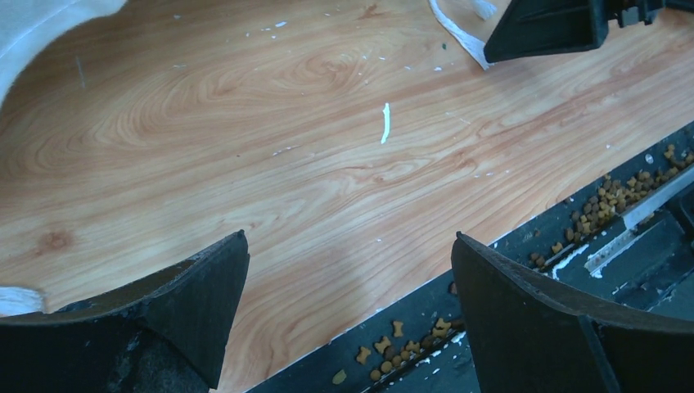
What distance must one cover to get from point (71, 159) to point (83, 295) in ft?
0.252

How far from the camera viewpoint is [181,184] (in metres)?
0.208

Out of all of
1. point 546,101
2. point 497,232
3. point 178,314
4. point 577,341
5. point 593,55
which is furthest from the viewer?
point 593,55

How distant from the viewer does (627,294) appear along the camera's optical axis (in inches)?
10.26

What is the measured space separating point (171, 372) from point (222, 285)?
0.036 metres

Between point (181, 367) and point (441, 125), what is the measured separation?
9.07 inches

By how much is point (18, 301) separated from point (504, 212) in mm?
288

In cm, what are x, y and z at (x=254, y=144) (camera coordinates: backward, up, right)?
(-22.6, 3.5, -6.4)

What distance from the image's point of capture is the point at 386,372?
22.1 cm

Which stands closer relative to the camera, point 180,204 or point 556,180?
point 180,204

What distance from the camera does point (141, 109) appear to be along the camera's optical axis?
216mm

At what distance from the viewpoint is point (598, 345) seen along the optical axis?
0.204 ft

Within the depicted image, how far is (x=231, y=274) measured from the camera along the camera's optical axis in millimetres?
127

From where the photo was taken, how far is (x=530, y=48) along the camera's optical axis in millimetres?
234

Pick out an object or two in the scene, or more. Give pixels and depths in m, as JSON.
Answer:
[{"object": "black rail", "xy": [604, 238], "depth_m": 0.272}]

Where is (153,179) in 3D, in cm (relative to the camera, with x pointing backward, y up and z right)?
(-20.5, 1.2, -11.7)

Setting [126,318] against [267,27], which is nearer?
[126,318]

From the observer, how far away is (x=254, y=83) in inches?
9.42
